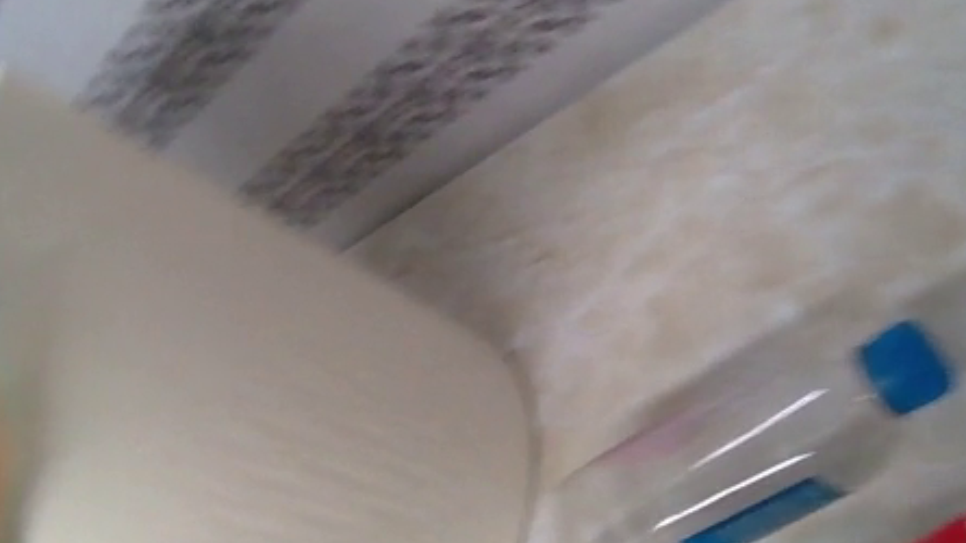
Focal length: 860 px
Does the blue cap located at [901, 361] measure less than 10 millimetres from side to side? Write 1 for yes and 0 for no.
Answer:
0
